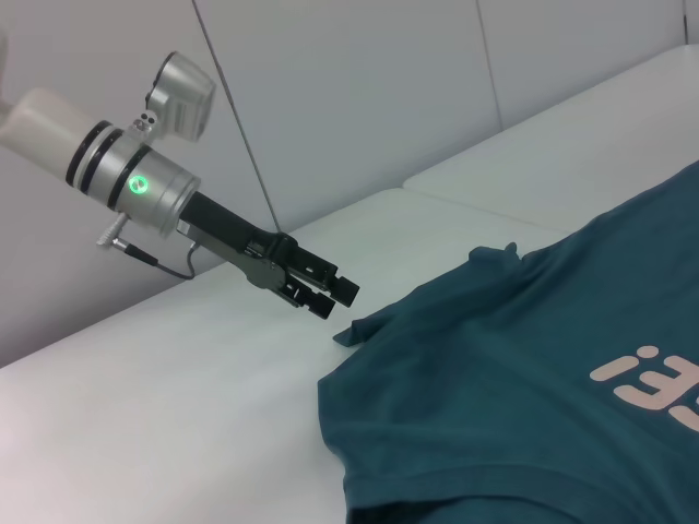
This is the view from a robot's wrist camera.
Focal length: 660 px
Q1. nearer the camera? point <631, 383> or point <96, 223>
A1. Point <631, 383> is closer.

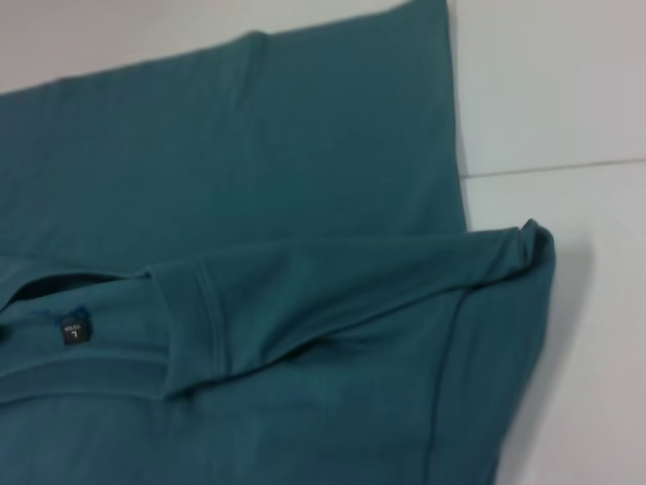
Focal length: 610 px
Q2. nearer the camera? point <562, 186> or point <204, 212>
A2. Point <562, 186> is closer.

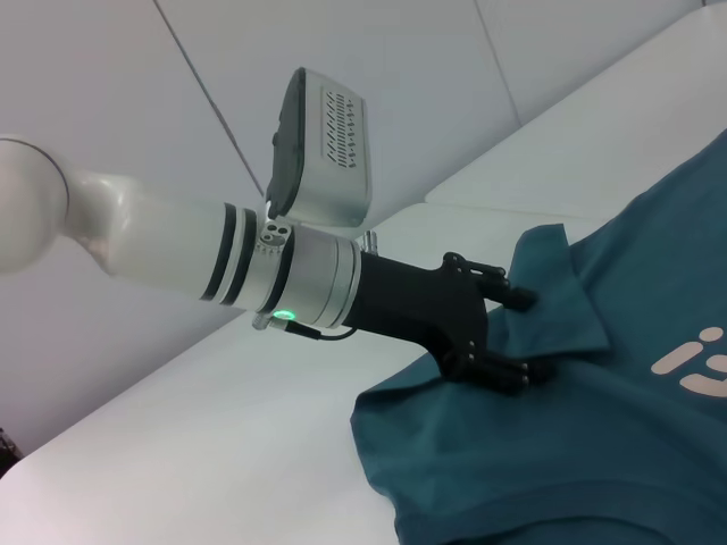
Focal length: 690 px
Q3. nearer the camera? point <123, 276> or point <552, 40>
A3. Point <123, 276> is closer.

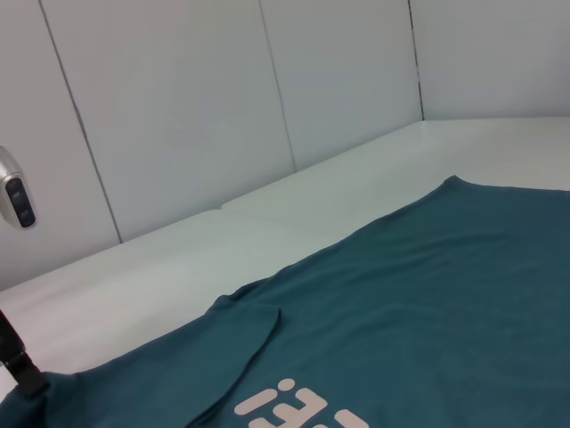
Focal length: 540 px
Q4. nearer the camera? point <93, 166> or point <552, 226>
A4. Point <552, 226> is closer.

